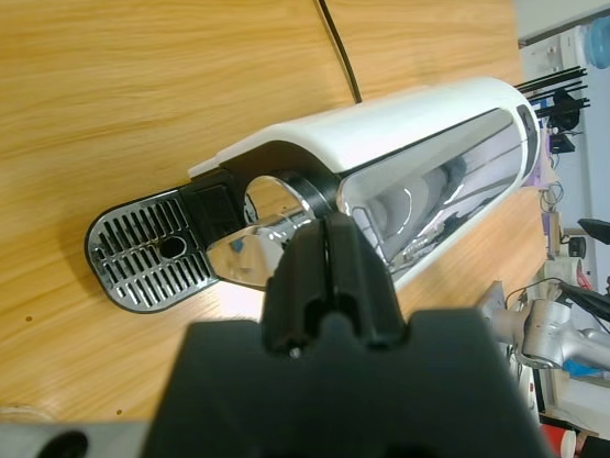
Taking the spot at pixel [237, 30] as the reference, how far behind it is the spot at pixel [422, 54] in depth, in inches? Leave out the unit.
7.5

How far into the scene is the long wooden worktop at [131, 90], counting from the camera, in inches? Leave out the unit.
10.6

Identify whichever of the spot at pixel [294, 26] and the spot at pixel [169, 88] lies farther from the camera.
spot at pixel [294, 26]

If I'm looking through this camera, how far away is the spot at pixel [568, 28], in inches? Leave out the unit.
54.1

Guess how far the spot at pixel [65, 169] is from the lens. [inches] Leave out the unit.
9.6

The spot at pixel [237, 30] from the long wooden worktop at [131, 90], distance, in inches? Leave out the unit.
4.8

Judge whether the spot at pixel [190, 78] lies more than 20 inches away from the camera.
Nope

